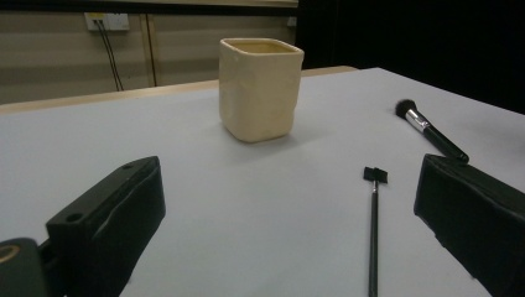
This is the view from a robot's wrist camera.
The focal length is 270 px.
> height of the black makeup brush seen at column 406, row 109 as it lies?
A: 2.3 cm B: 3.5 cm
A
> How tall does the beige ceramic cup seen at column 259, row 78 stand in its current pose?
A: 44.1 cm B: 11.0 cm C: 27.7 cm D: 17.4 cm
B
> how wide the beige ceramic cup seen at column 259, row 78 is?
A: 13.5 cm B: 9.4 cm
B
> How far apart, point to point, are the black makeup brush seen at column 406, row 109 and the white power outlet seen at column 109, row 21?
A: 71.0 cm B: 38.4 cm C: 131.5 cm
C
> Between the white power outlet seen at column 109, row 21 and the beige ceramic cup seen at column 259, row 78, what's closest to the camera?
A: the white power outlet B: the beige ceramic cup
B
